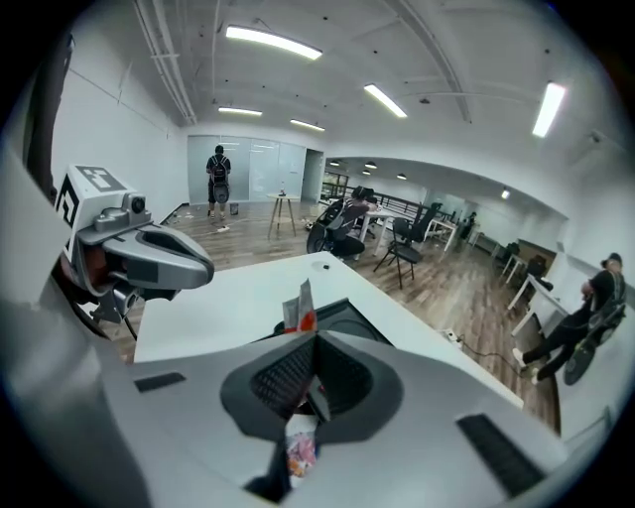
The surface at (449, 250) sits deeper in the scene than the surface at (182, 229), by 1.24 m.
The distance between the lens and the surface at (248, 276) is 0.40 m.
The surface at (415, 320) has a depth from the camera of 0.33 m.
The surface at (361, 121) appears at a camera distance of 3.82 m.
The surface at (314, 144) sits 5.06 m from the camera.
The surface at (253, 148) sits 4.22 m from the camera.
